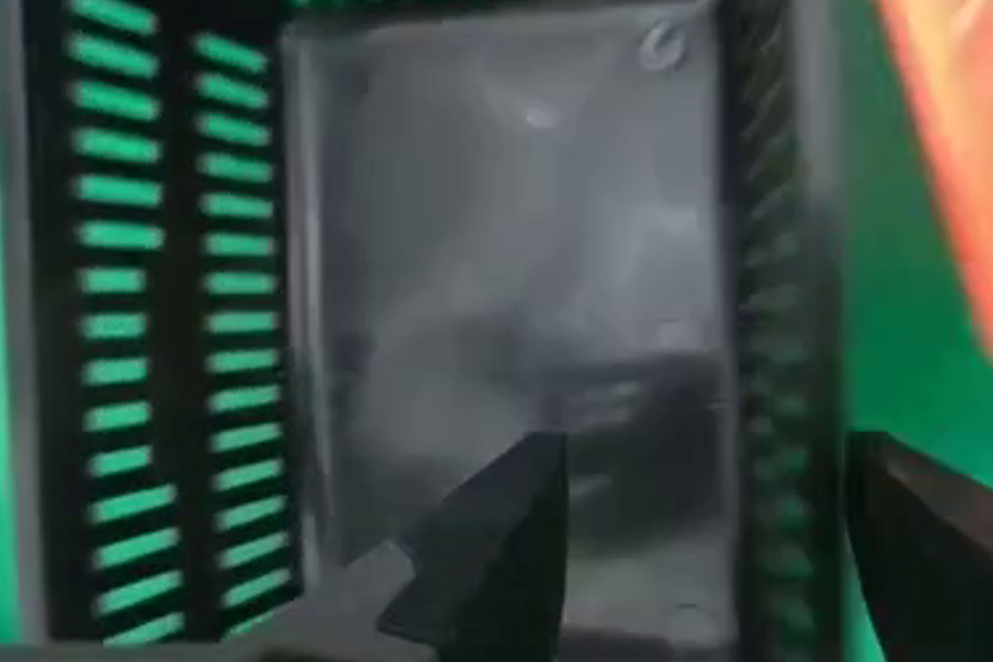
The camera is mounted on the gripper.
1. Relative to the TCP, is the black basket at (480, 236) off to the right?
no
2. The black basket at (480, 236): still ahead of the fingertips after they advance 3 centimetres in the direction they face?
yes
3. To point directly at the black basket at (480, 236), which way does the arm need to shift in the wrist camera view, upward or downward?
up
